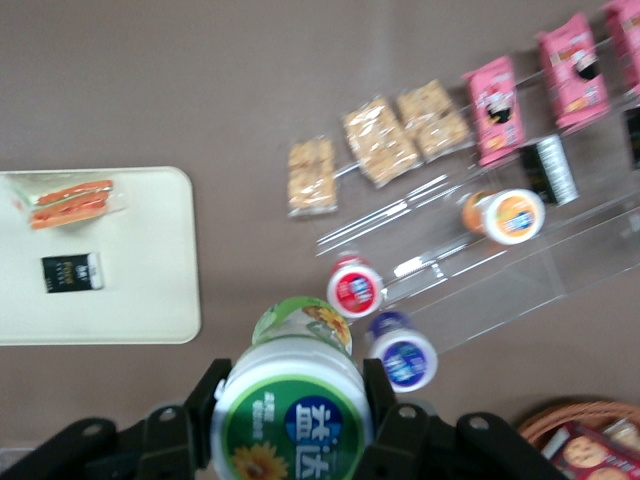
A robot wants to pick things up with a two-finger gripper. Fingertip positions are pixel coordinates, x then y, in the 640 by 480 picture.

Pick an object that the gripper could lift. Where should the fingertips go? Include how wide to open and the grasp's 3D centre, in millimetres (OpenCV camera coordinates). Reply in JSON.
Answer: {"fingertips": [[283, 175], [342, 174]], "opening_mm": 81, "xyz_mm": [-16, -91, 535]}

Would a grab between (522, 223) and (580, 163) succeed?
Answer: No

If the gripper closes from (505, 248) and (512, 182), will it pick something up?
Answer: Yes

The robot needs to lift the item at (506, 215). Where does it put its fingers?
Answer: [[495, 249], [508, 180]]

